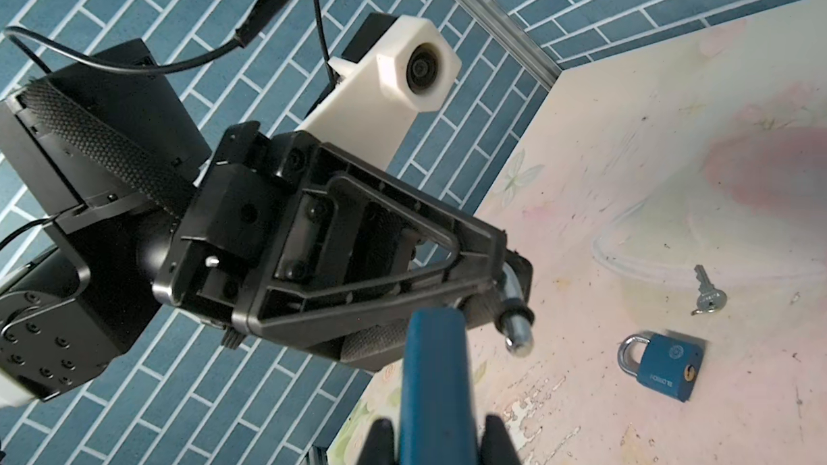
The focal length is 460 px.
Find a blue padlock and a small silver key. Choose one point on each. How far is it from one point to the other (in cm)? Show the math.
Blue padlock: at (666, 370), depth: about 32.0 cm
Small silver key: at (711, 300), depth: about 33.8 cm
Gap in the image plane: about 6.0 cm
Depth gap = 33.8 - 32.0 = 1.8 cm
Total distance = sqrt(gap in the image plane^2 + depth gap^2) = sqrt(6.0^2 + 1.8^2) = 6.3 cm
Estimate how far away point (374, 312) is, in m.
0.128
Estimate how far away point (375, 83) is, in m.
0.186
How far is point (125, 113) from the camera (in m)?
0.178
